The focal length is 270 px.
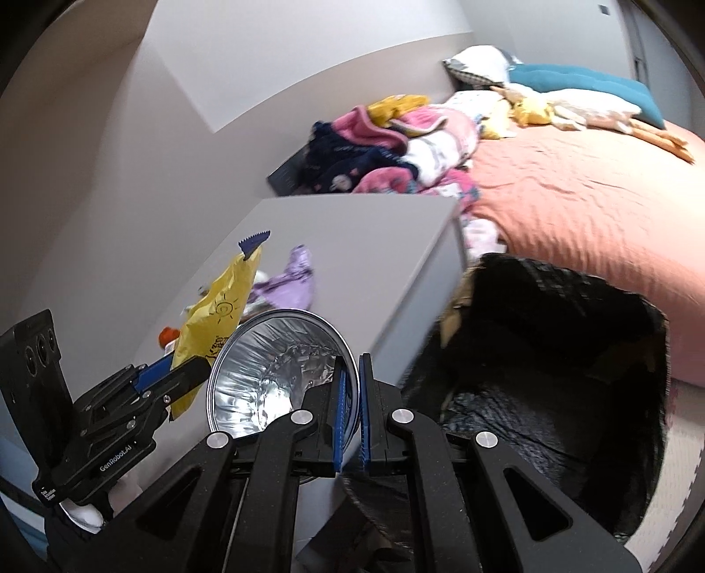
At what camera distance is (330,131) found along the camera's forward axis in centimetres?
54.7

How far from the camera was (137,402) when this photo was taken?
0.110m

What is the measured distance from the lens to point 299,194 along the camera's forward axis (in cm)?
69.3

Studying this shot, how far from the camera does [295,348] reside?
15.0cm

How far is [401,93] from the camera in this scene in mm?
898

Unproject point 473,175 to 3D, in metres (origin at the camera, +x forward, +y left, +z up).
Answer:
(0.771, -0.396, 0.402)

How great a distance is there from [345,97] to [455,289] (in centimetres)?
74.2

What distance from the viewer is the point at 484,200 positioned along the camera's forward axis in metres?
0.676

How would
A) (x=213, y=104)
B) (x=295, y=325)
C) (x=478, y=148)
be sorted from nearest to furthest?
(x=295, y=325) → (x=213, y=104) → (x=478, y=148)

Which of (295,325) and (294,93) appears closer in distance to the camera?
(295,325)

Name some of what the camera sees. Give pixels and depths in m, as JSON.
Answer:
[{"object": "bag", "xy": [550, 352], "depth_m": 0.370}, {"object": "foil cup", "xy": [264, 378], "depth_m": 0.149}]

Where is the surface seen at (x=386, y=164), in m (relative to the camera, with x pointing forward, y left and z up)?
(0.511, -0.068, 0.275)

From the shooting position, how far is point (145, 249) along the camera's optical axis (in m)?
0.441

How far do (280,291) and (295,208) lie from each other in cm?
28.3

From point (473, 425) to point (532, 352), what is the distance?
0.542 ft

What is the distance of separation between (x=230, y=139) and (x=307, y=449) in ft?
2.190

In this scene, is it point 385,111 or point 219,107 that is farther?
point 385,111

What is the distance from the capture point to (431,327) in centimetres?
33.8
